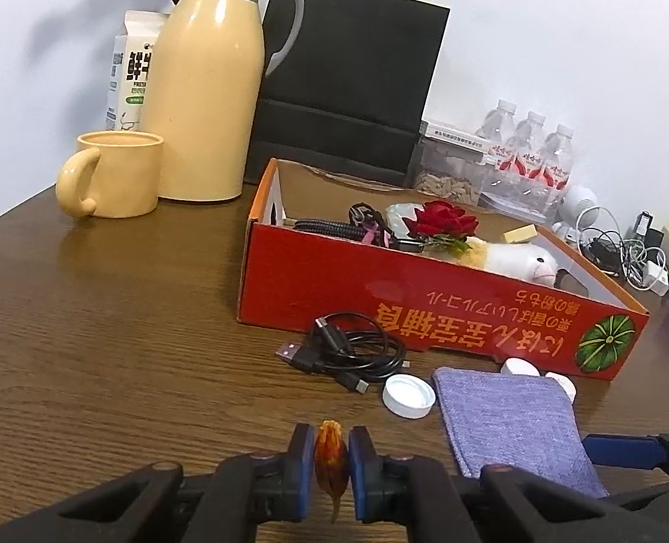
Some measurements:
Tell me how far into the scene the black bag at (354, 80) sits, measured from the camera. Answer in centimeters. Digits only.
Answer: 60.6
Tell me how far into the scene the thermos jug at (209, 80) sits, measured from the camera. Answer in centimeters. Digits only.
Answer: 45.5
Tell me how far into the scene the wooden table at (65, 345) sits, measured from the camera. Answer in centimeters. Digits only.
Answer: 22.8
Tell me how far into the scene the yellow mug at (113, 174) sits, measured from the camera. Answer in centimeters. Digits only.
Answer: 39.8
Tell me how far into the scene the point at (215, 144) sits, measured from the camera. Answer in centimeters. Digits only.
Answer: 49.0
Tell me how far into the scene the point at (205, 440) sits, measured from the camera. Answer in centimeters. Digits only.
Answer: 19.3
